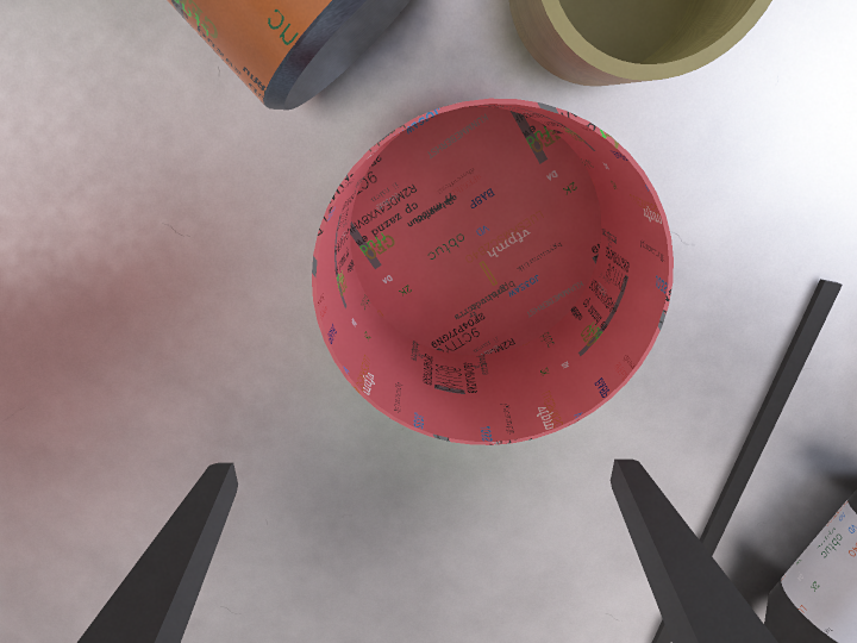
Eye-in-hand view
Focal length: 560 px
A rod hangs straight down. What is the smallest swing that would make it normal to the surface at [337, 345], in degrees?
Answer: 89
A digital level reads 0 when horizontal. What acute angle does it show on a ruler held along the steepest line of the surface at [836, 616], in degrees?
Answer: 44
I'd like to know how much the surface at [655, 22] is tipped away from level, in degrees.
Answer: 0
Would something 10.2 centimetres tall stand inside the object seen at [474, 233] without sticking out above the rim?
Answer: No.
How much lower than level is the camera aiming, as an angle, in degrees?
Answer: 69
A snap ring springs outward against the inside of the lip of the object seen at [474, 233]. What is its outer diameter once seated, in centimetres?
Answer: 10.7
